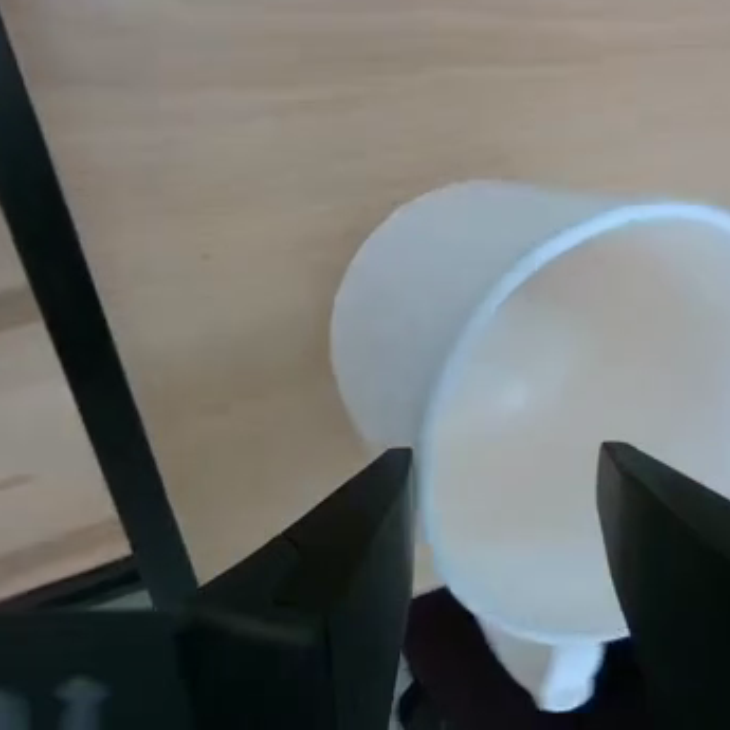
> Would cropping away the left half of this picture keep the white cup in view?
Yes
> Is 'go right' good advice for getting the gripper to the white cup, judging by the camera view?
Yes
